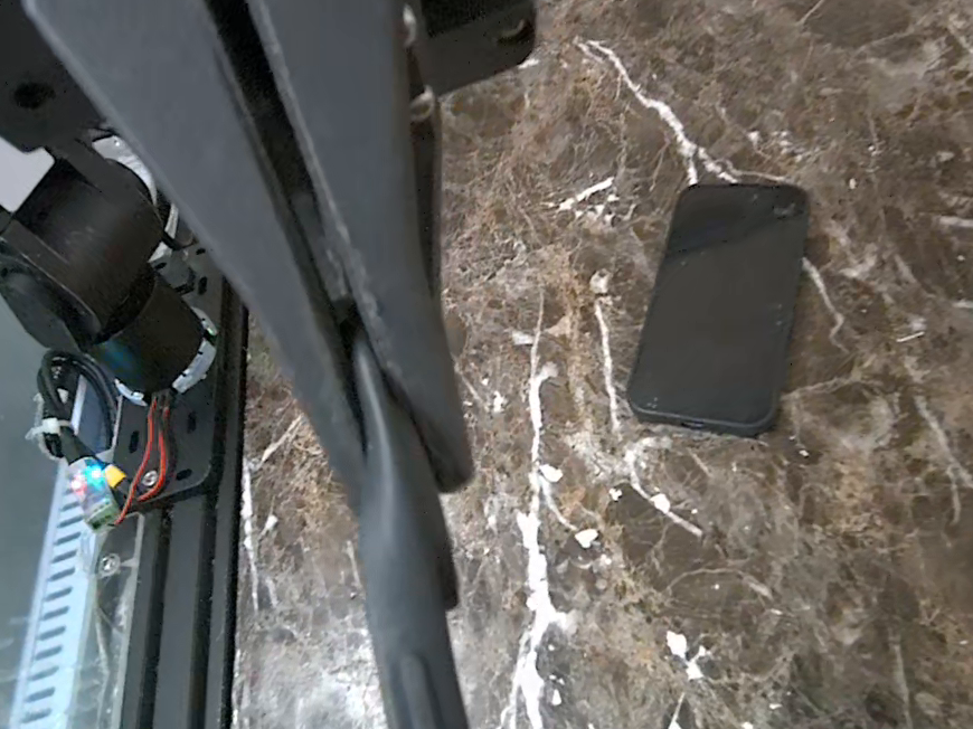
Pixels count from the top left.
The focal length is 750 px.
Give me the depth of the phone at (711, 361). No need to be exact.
383 millimetres.
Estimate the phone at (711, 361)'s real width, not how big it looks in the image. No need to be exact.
73 millimetres.
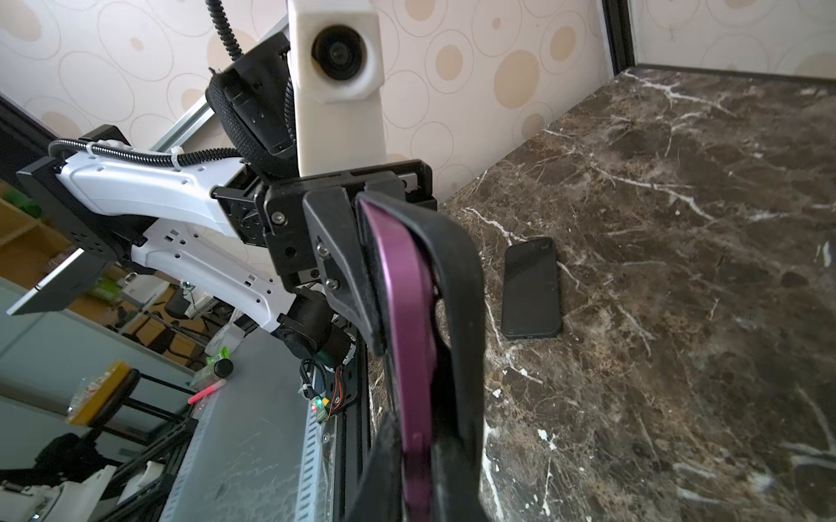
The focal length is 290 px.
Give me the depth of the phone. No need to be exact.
405 millimetres.
